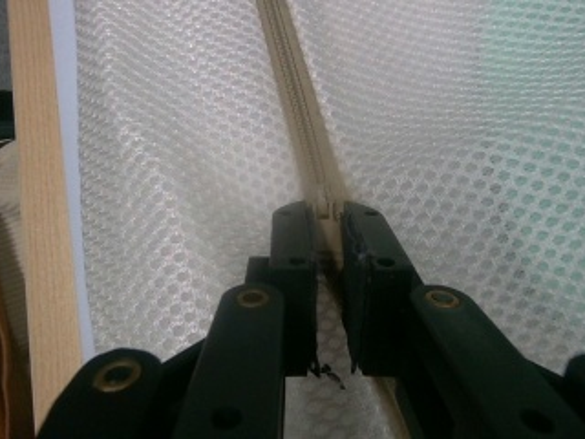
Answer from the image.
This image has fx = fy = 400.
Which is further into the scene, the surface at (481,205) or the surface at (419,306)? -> The surface at (481,205)
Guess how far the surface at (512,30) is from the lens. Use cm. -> 14.2 cm
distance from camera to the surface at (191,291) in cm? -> 11.1 cm
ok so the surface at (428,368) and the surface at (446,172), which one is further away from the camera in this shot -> The surface at (446,172)
